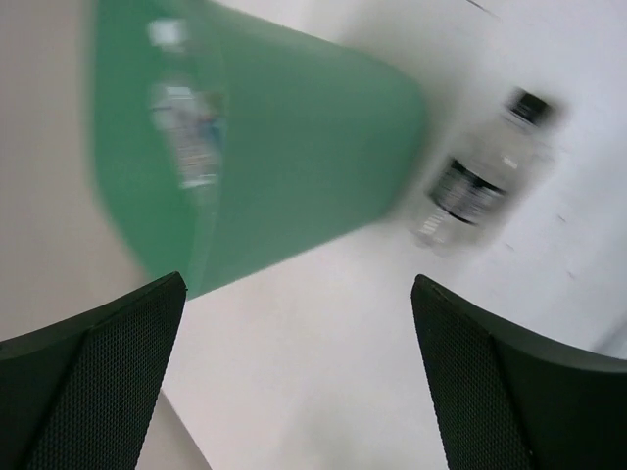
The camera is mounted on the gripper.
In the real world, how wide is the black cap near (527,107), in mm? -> Around 18 millimetres, I'd say.
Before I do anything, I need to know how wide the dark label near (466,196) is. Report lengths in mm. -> I'd put it at 51 millimetres.
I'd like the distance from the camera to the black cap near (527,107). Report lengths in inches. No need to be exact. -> 12 inches from the camera.
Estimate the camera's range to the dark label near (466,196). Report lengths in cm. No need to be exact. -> I'd estimate 33 centimetres.
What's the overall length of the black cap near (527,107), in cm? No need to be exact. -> About 3 centimetres.
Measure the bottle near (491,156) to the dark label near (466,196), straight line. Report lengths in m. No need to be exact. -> They're about 0.04 metres apart.
